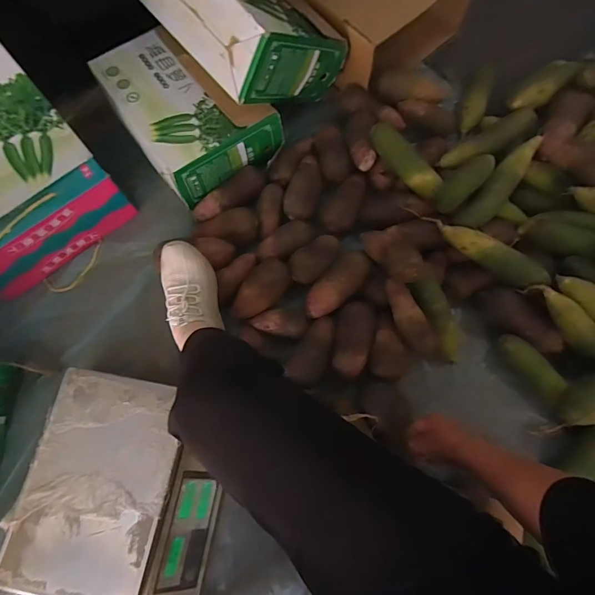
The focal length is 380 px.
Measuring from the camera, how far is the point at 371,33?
2.938 feet

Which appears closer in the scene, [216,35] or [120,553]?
[120,553]

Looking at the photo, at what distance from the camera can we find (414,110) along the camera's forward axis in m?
0.881

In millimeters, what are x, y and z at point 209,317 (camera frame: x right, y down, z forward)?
(-163, 38, 700)

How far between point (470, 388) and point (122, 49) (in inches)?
41.26

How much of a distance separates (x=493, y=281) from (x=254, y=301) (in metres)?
0.471

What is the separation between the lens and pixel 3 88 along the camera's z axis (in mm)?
578

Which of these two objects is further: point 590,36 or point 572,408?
point 590,36

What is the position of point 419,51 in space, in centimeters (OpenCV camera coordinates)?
(31.6, -63.7, 97.7)

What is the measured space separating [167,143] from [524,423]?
0.898 metres

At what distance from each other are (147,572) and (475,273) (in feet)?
2.542

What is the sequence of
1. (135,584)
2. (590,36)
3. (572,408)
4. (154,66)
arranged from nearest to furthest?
(135,584) → (572,408) → (154,66) → (590,36)

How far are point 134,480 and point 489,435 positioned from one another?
645 mm

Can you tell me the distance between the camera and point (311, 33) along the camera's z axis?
73.3 cm

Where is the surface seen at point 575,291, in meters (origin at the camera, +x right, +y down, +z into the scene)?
(0.502, -0.011, 0.681)

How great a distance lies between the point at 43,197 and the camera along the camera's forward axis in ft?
2.418

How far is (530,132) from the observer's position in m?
0.861

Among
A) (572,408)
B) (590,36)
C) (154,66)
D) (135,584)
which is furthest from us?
(590,36)

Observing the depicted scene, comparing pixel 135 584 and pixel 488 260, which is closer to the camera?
pixel 135 584

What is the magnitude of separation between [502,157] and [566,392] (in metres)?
0.483

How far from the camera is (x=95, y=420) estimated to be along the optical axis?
25.21 inches

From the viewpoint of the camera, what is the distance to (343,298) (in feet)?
2.431

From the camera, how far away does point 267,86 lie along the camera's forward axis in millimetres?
750
